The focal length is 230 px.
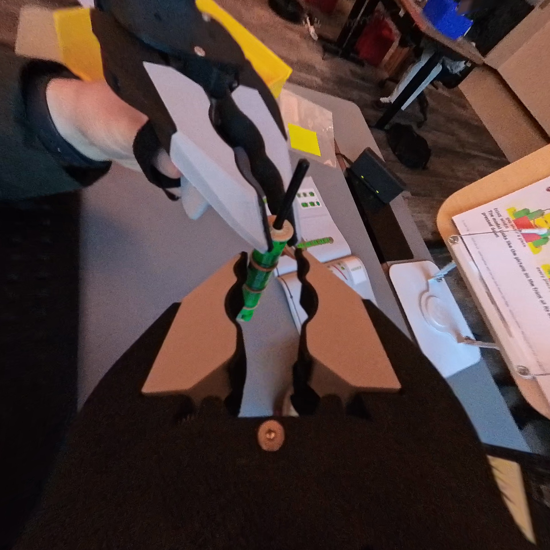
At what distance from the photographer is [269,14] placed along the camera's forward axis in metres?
2.242

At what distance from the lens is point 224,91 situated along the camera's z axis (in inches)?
5.55

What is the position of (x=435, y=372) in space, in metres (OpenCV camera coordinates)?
(0.047, 0.028, 0.067)

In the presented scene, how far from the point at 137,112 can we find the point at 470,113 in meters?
5.221

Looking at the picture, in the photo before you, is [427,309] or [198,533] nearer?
[198,533]

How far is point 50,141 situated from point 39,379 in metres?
0.209

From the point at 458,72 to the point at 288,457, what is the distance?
11.237 feet

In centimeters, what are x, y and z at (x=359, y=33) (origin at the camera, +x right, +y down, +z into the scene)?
(86.5, -248.1, 236.6)

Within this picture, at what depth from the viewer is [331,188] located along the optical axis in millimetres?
513

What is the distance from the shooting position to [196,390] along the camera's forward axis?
0.207 ft

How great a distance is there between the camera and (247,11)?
210.3 centimetres

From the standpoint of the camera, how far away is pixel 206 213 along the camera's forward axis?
372 millimetres

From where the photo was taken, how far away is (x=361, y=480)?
0.044 metres

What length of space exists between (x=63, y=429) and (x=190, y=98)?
293mm

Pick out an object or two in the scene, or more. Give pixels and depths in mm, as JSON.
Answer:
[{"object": "white stand", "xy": [421, 298], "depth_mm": 476}, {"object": "grey table", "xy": [143, 253], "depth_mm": 313}, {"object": "open booklet", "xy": [321, 226], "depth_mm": 455}, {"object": "stalk", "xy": [256, 285], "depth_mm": 142}, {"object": "small black box", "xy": [375, 175], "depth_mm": 538}]

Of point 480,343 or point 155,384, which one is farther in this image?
point 480,343

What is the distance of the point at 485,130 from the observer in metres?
3.531

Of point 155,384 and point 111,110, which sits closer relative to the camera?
point 155,384
